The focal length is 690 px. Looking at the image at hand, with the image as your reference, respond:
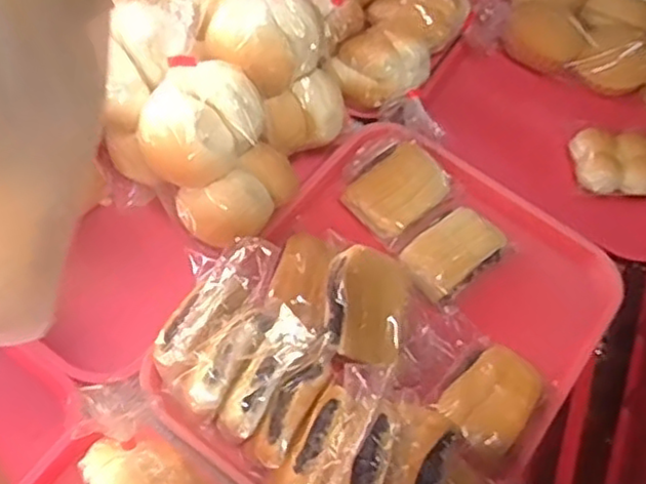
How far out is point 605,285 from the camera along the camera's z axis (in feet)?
2.413

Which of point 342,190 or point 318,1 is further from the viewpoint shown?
point 318,1

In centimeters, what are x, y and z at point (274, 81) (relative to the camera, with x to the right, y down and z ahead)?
(-4.8, -14.4, 65.1)

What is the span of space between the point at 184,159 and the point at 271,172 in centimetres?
9.3

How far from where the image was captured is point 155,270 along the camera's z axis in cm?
64.7

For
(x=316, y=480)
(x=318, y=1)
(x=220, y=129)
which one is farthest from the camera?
(x=318, y=1)

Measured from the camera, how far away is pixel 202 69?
0.586m

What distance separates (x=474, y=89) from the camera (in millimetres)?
904

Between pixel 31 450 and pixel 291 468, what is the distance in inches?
8.17

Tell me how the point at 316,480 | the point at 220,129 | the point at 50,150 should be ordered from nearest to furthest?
the point at 50,150, the point at 316,480, the point at 220,129

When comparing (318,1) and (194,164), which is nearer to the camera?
(194,164)

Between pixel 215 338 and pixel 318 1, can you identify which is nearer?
pixel 215 338

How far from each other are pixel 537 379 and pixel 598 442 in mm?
415

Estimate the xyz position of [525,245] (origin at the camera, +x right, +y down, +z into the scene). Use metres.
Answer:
(0.203, 0.007, 0.766)

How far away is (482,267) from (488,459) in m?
0.197

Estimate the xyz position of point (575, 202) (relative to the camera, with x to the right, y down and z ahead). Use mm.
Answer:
(260, -37, 796)

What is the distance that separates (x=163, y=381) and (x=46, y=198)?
0.323 m

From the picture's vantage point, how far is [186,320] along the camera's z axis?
0.545m

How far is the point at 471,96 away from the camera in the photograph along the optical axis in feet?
2.957

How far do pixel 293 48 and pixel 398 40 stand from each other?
171mm

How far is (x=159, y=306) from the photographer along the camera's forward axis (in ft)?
2.095

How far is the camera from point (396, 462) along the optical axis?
1.701ft

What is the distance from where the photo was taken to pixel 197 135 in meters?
0.577
